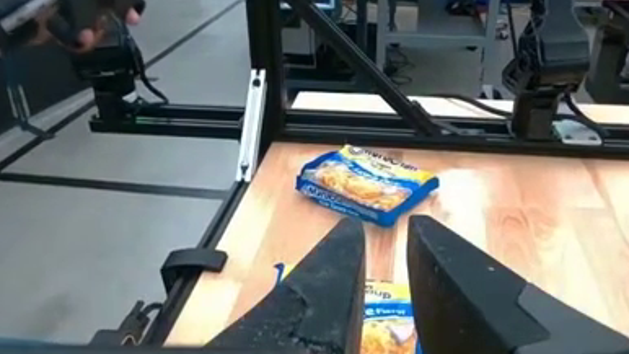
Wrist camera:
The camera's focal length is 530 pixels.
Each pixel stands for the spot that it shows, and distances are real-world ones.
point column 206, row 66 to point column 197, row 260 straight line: 316.9 cm.
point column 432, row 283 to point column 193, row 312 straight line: 42.0 cm.
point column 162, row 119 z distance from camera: 78.9 cm.
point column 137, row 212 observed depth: 214.2 cm.
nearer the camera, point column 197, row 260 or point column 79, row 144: Point column 197, row 260.
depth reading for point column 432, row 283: 8.6 cm.
